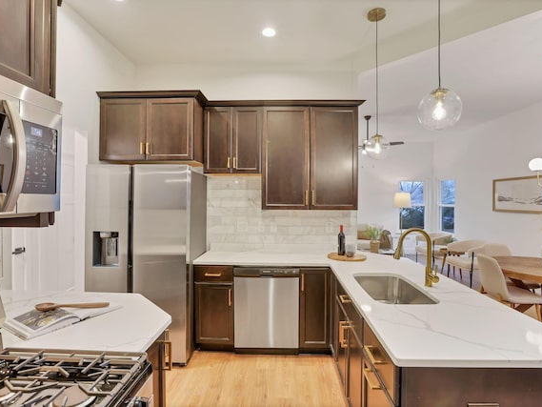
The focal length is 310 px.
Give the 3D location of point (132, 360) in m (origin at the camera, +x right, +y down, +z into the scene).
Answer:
(-0.47, 0.54, 1.06)

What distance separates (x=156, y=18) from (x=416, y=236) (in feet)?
23.5

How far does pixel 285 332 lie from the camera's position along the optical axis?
2.85m

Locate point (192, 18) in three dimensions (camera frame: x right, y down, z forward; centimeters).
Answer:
(-67, -159, 265)

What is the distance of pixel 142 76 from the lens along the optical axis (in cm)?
353

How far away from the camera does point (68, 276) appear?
2.71 m

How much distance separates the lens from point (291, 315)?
2.84 m

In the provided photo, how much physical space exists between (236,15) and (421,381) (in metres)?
2.81

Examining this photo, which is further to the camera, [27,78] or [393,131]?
[393,131]

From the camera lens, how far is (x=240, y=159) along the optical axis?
3.13 metres

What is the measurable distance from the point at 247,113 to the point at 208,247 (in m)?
1.51

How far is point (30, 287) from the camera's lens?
90.8 inches

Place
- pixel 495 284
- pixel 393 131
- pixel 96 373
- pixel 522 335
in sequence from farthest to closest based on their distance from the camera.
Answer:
pixel 393 131 > pixel 495 284 > pixel 522 335 > pixel 96 373

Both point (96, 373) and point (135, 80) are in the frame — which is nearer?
point (96, 373)

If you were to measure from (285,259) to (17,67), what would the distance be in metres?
2.39

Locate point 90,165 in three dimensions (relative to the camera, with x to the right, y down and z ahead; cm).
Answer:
(-158, -33, 272)

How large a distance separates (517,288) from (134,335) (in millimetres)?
4102

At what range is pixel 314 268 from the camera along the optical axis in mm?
2840

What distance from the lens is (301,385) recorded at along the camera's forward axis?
2426 millimetres

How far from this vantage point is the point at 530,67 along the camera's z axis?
3470 mm

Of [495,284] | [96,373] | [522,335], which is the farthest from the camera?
[495,284]

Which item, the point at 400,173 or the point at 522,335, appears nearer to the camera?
the point at 522,335

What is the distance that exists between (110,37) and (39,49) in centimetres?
228
